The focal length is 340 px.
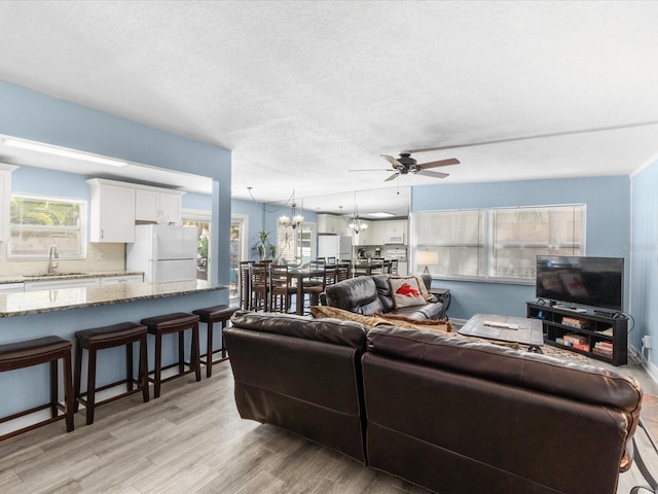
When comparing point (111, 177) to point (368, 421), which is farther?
point (111, 177)

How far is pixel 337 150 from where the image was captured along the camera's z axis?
13.5 ft

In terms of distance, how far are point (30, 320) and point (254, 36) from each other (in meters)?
2.55

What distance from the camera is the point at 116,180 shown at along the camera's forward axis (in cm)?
537

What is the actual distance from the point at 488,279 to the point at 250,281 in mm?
4345

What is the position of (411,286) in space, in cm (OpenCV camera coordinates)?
(128, 61, 529)

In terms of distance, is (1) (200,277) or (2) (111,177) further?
(1) (200,277)

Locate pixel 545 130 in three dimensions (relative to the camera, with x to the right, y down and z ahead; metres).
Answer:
(2.07, -1.12, 3.27)

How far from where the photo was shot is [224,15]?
1708 millimetres

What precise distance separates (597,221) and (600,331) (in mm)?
1755

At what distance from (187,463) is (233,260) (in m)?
6.23

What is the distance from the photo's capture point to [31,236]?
15.6 feet

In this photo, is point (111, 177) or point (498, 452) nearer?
point (498, 452)

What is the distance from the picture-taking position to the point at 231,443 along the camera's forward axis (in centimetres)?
232

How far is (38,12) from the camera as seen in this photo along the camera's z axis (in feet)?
5.60

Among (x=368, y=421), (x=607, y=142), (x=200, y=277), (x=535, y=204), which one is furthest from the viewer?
(x=200, y=277)

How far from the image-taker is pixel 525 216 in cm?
567

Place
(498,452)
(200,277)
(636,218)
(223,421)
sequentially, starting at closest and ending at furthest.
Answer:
1. (498,452)
2. (223,421)
3. (636,218)
4. (200,277)

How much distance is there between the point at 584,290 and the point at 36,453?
5.77 meters

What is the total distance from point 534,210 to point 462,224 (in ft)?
3.71

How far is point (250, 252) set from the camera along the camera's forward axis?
835 cm

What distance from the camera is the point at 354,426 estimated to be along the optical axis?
1975 mm

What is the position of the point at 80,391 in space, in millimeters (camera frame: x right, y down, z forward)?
(-2014, 1172, 2768)
